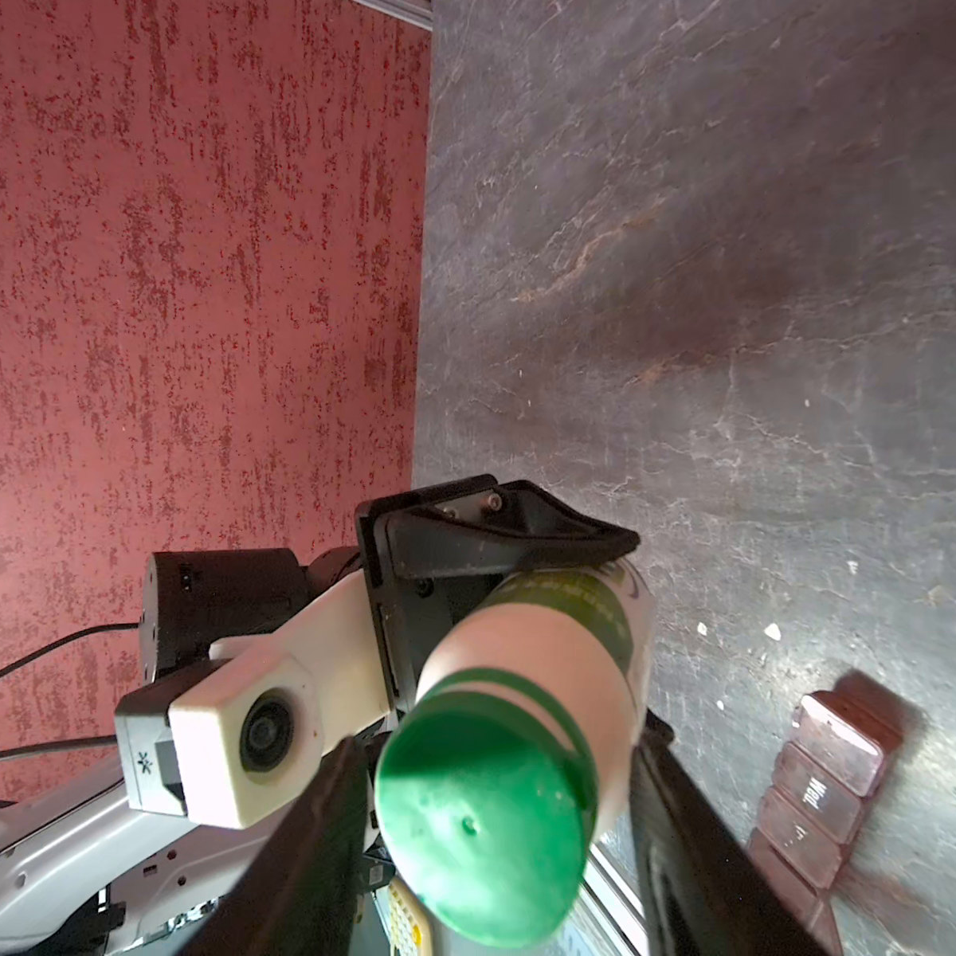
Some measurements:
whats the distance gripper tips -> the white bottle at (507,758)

1.3 centimeters

